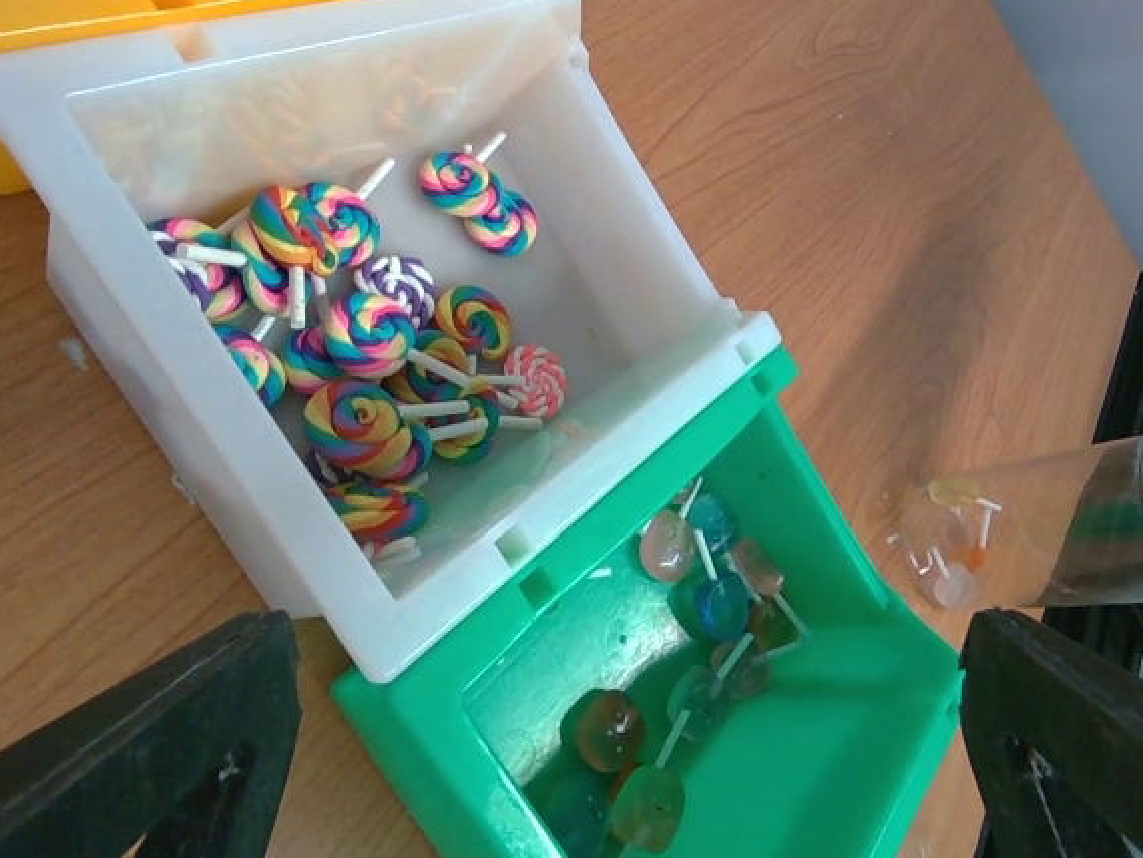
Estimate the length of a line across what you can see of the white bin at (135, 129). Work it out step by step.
True size ≈ 11.9 cm
Edge pixels: (236, 18), (571, 521)
Apparent size = √((571 - 236)² + (521 - 18)²) = 604 px
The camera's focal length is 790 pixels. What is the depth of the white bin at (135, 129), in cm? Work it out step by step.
Distance = focal length · true size / apparent size = 790 · 11.9 / 604 = 15.6 cm
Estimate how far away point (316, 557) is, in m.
0.133
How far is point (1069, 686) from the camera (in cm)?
7.2
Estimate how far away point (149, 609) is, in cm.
18.2
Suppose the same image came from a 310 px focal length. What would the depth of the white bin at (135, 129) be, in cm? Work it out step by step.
Distance = focal length · true size / apparent size = 310 · 11.9 / 604 = 6.1 cm
